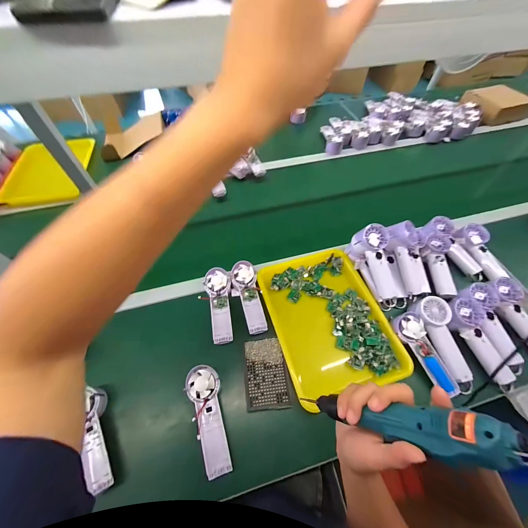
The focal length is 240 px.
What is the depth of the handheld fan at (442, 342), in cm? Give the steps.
Edges: (417, 299), (472, 389)
Actual size: about 22.6 cm
Size in pixels = sqrt((472 - 417)^2 + (389 - 299)^2) = 105 px
Depth = focal length * actual size / size in pixels = 240 * 22.6 / 105 = 51.7 cm
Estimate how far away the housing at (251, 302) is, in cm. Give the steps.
Edges: (239, 261), (255, 334)
Actual size: about 18.0 cm
Size in pixels = sqrt((255 - 239)^2 + (334 - 261)^2) = 75 px
Depth = focal length * actual size / size in pixels = 240 * 18.0 / 75 = 57.6 cm
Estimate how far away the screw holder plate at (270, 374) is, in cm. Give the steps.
Edges: (262, 339), (269, 410)
Actual size: about 14.9 cm
Size in pixels = sqrt((269 - 262)^2 + (410 - 339)^2) = 71 px
Depth = focal length * actual size / size in pixels = 240 * 14.9 / 71 = 50.4 cm
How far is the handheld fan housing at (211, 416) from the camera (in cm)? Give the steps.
Edges: (198, 365), (225, 474)
Actual size: about 20.7 cm
Size in pixels = sqrt((225 - 198)^2 + (474 - 365)^2) = 112 px
Depth = focal length * actual size / size in pixels = 240 * 20.7 / 112 = 44.4 cm
